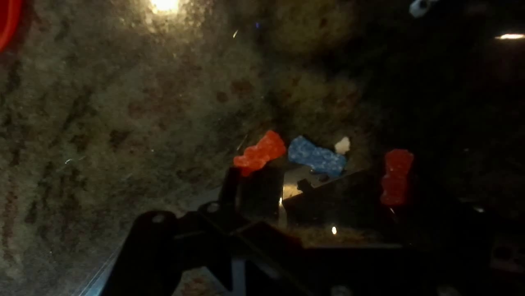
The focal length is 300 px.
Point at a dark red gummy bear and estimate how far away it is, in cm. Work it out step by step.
Location: (397, 176)
Edges: (392, 207), (400, 149)
Size in pixels = √((400 - 392)² + (207 - 149)²) = 59 px
Real size ≈ 3.2 cm
Depth = focal length · real size / size in pixels = 300 · 3.2 / 59 = 16.3 cm
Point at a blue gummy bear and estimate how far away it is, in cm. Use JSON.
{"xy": [315, 155], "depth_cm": 15.6}
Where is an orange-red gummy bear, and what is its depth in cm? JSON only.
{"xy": [262, 151], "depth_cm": 15.4}
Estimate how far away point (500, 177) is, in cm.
15.4
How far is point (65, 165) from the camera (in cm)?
17.4
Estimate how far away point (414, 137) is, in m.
0.151
